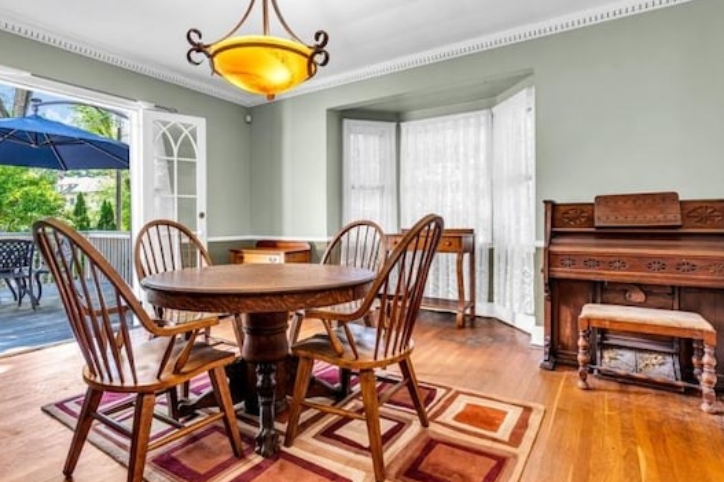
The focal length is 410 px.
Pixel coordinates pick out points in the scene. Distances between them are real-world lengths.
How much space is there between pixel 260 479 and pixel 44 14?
341 centimetres

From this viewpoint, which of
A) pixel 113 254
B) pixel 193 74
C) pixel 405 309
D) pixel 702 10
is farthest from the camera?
pixel 113 254

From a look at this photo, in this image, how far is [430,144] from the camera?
464 cm

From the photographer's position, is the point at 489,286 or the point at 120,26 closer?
the point at 120,26

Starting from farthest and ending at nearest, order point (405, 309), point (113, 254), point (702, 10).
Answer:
point (113, 254), point (702, 10), point (405, 309)

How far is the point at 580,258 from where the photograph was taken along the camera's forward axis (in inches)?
107

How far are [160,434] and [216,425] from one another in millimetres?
250

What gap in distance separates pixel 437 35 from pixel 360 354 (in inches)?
111

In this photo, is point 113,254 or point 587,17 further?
point 113,254

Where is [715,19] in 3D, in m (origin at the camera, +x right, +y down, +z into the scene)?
(2.23, -1.41, 2.68)

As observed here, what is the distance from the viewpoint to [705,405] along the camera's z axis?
2.26m

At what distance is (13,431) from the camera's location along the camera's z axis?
6.26ft

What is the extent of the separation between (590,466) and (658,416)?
0.74 metres

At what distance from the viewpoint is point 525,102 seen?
11.8ft

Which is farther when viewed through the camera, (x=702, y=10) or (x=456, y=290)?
(x=456, y=290)

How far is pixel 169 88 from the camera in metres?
4.09

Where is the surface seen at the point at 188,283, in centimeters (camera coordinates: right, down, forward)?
(-70, 17, 163)

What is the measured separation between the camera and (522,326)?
3.80 metres

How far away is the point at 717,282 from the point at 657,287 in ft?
1.14

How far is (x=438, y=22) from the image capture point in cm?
316

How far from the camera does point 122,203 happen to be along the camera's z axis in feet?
26.7

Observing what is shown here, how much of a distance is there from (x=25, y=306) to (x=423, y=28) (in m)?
5.37

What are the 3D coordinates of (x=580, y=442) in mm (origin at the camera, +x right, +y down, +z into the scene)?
(958, 886, 1911)
